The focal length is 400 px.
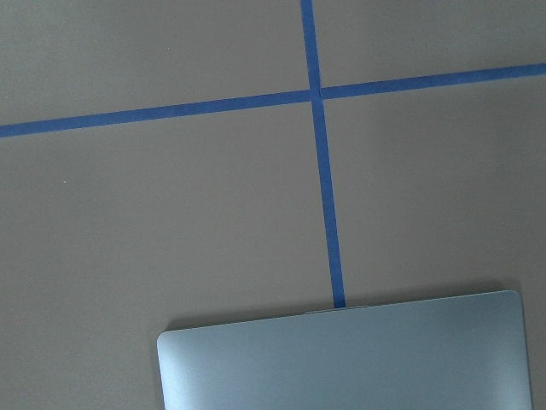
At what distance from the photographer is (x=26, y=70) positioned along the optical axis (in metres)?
0.339

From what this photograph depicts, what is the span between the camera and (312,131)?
1.108 ft

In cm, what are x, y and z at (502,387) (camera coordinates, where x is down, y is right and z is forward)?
(15.1, 19.1, 32.9)

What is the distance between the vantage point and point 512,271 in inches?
13.35

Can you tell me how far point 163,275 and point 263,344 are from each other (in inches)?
4.09

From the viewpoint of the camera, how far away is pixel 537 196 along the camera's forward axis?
33.8cm

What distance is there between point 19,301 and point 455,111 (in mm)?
410

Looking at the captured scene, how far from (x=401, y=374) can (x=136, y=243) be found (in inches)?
9.84

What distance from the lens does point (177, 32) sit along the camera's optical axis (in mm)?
336

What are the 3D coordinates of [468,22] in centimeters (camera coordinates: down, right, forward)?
(-15.6, 16.6, 33.5)

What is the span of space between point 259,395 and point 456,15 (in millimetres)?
362

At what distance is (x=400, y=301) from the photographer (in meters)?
0.341

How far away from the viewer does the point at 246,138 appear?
33.8cm

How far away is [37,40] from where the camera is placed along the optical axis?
338 millimetres

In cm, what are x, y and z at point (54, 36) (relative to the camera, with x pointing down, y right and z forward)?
(-14.6, -18.7, 33.8)

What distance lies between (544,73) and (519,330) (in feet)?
0.713

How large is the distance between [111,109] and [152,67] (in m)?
0.051

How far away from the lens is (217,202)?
1.117 ft
